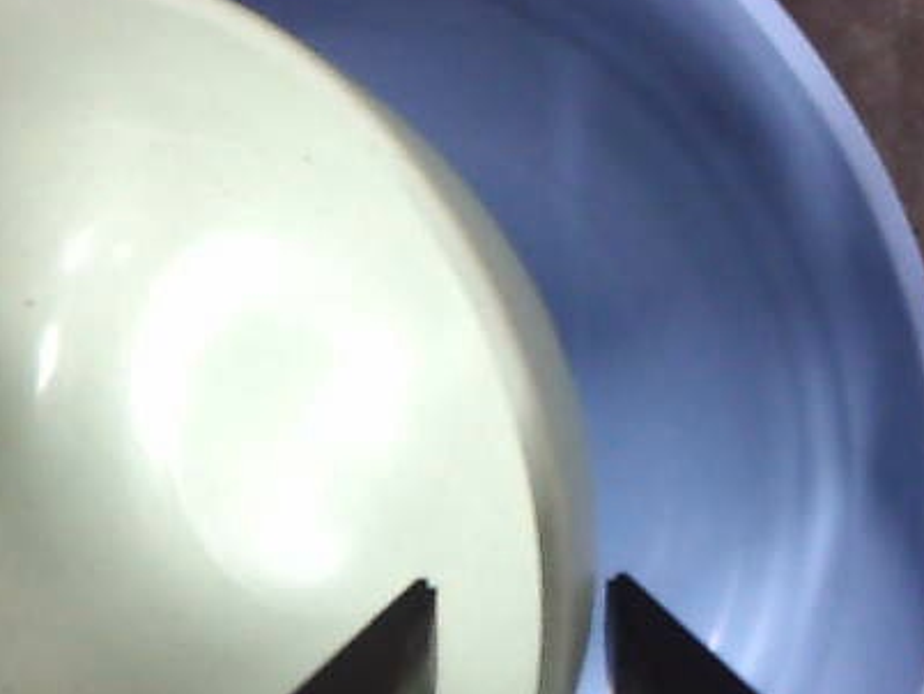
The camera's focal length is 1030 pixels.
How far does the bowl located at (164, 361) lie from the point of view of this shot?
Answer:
7.0 in
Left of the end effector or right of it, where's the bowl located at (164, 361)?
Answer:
Left
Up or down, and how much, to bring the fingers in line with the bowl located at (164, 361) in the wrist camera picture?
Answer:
Up: 0.3 in
